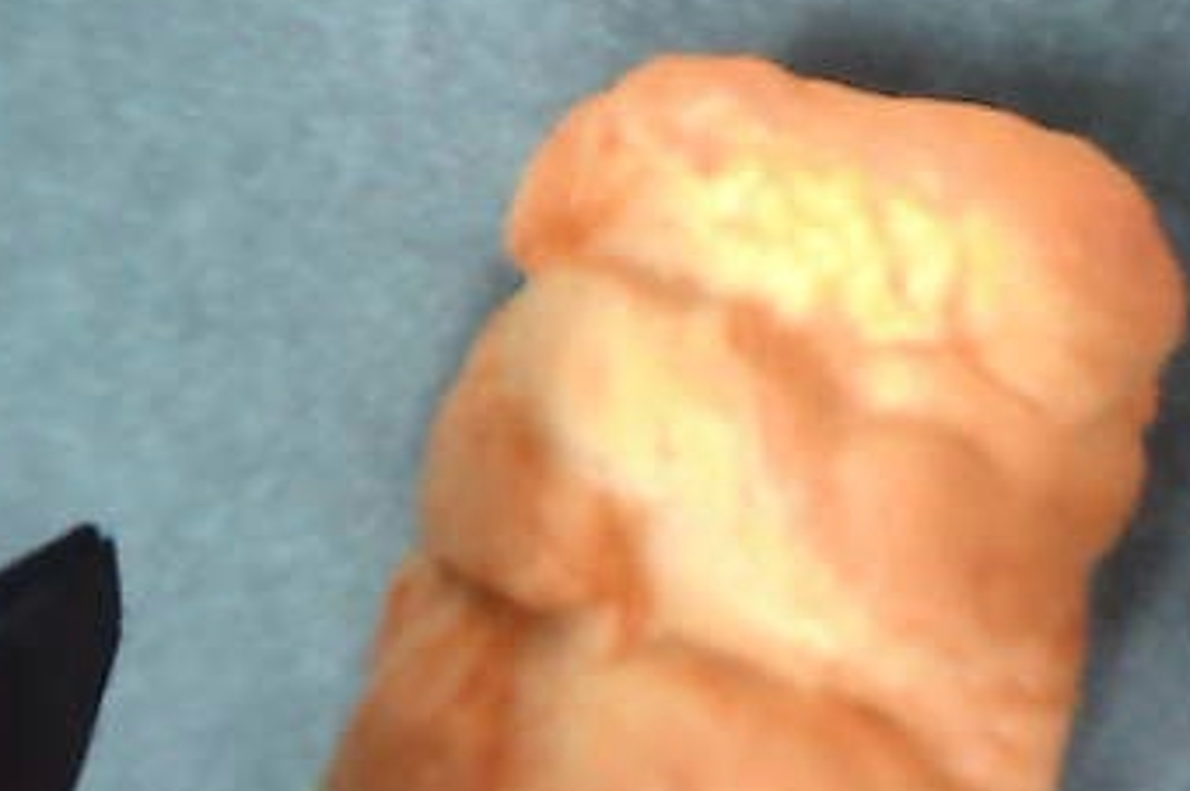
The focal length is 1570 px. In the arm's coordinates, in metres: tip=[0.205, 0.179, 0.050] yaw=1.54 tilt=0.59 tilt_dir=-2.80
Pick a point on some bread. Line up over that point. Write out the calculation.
Bread: pixel (701, 761)
Where the gripper would land: (666, 573)
Error right in the image ≈ 0.004 m
Error up in the image ≈ -0.013 m
Image right, in the arm's axes = (cos(yaw), sin(yaw)) = (cos(1.54), sin(1.54)) = (0.031, 1.000)
Image up, in the arm's axes = (-sin(yaw), cos(yaw)) = (-1.000, 0.031)
Move = error right * image right + error up * image up = 0.004 * (0.031, 1.000) + (-0.013) * (-1.000, 0.031) = (0.013, 0.004) m
Goal = tip + move = (0.205, 0.179) + (0.013, 0.004) = (0.218, 0.183) m
Length of the move = sqrt(0.013^2 + 0.004^2) = 0.014 m
Lined up already (within 0.02 m)? 0.014 < 0.02, so yes
